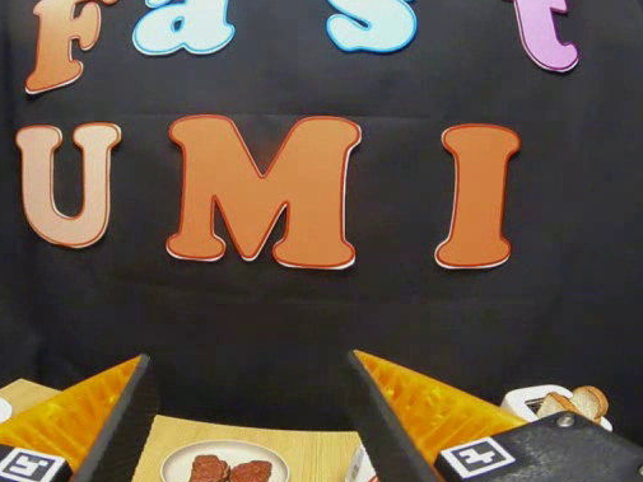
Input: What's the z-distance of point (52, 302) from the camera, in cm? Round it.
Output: 84 cm
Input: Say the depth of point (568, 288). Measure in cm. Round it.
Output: 78 cm
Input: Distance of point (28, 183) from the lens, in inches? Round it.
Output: 31 in
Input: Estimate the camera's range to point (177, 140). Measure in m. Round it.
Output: 0.74 m
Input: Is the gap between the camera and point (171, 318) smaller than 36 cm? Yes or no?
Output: no
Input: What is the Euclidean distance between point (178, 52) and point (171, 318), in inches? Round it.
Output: 25 in
